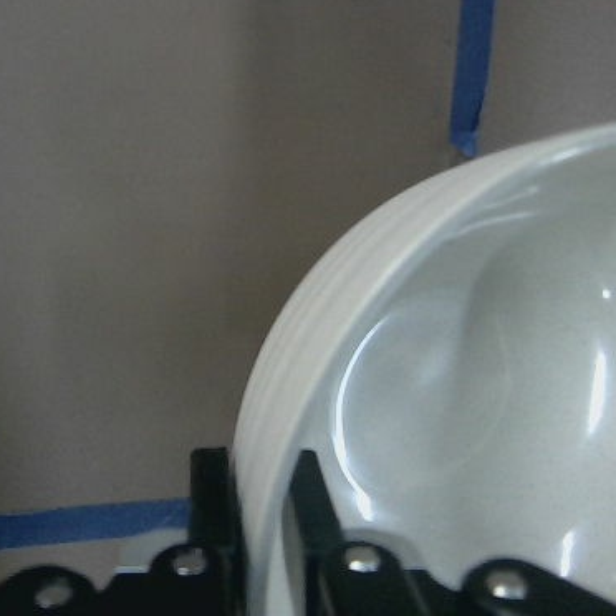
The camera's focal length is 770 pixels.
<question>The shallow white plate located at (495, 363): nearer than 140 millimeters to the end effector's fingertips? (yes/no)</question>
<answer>yes</answer>
